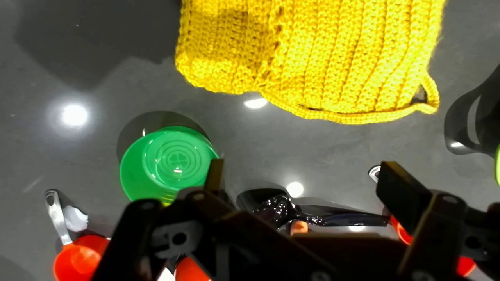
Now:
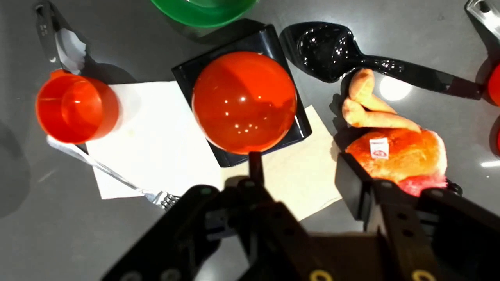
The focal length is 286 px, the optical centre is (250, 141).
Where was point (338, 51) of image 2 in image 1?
[279, 211]
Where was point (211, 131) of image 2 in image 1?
out of view
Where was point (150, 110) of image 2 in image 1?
hidden
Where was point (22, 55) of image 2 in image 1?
[35, 224]
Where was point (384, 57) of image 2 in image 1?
[313, 214]
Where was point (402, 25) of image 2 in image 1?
[326, 186]
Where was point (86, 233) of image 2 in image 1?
out of view
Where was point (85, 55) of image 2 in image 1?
[88, 221]
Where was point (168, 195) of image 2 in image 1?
out of view
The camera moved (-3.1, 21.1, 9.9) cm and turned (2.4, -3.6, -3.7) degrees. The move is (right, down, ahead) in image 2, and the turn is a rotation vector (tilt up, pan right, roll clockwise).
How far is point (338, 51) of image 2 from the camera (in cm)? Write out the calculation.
Same point in image 1: (279, 211)
Lens distortion: small
With the camera's turn undone = (279, 211) rotated by (-2.4, 3.6, 3.7) degrees = (293, 227)
Disparity in y = 227 - 51 = 176 px
Pixels from centre = 227 - 141 = 86 px
Depth = (focal length * move down - pixels from centre * move ahead) / disparity = (286 * 21.1 - 86 * 9.9) / 176 = (6034.6 - 851.4) / 176 = 5183.2 / 176 = 29.4 cm
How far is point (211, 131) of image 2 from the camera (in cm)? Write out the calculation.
Same point in image 1: out of view, so can't triangulate
Estimated depth ~ 23.3 cm
